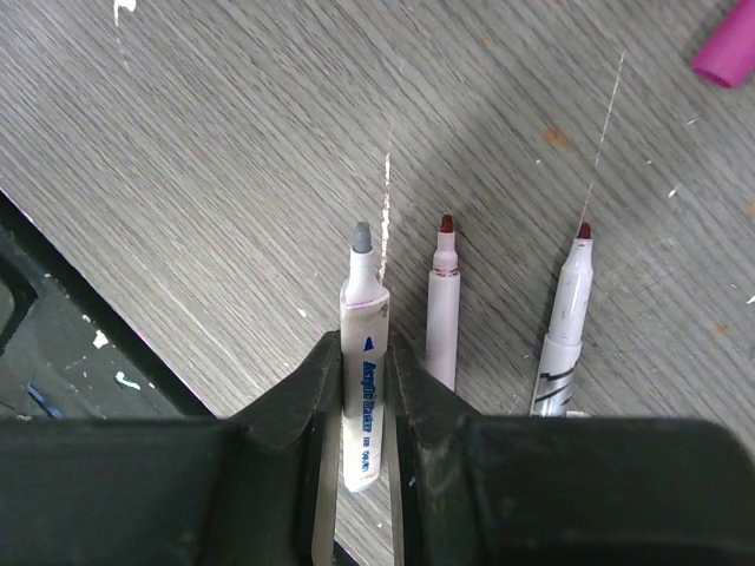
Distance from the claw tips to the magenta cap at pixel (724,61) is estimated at 11.3 centimeters.
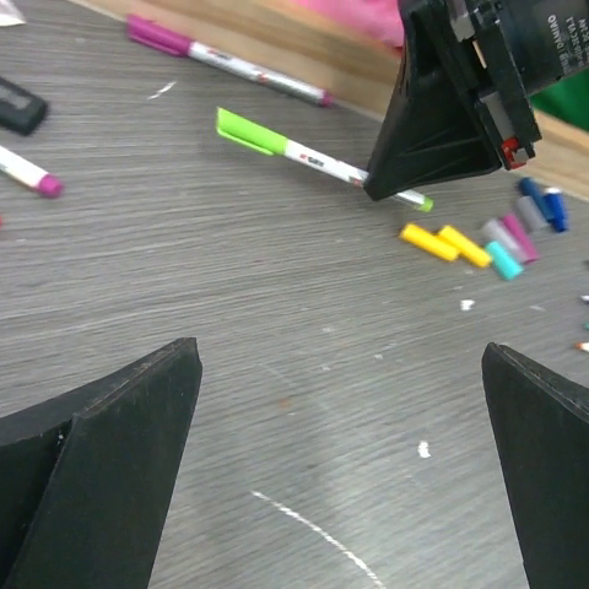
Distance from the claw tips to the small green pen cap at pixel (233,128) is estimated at 16.9 centimeters.
